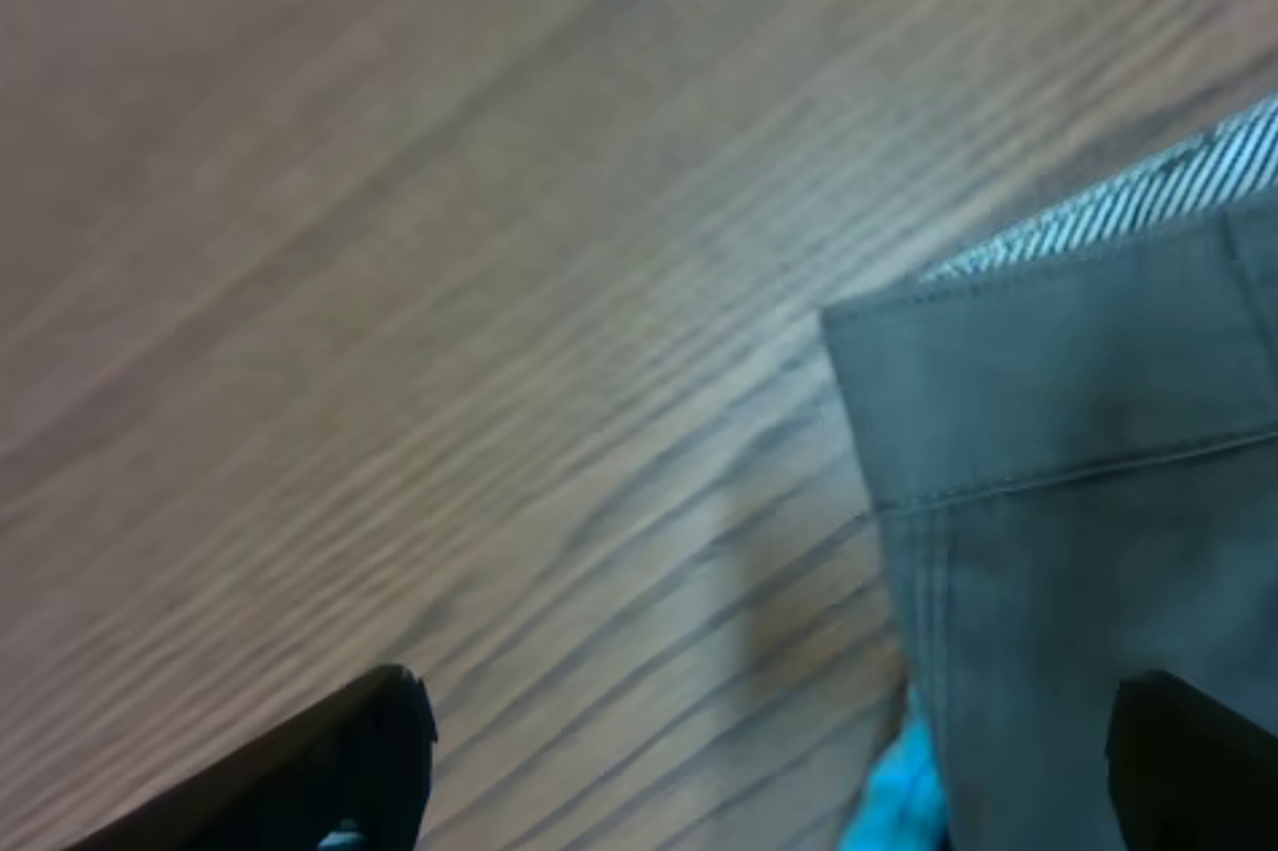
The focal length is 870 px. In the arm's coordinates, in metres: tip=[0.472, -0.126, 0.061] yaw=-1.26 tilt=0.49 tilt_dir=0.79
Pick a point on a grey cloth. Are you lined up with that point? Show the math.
Grey cloth: pixel (1244, 436)
Going straight down, the gripper lands at: (858, 584)
Gap right in the image ~ 0.062 m
Gap up in the image ~ 0.029 m
Image right, in the arm's axes = (cos(yaw), sin(yaw)) = (cos(-1.26), sin(-1.26)) = (0.306, -0.952)
Image up, in the arm's axes = (-sin(yaw), cos(yaw)) = (0.952, 0.306)
Move = gap right * image right + gap up * image up = 0.062 * (0.306, -0.952) + 0.029 * (0.952, 0.306) = (0.047, -0.050) m
Goal = tip + move = (0.472, -0.126) + (0.047, -0.050) = (0.519, -0.176) m
Length of the move = sqrt(0.047**2 + (-0.050)**2) = 0.069 m
Lined up (within 0.02 m)? 0.069 >= 0.02, so no
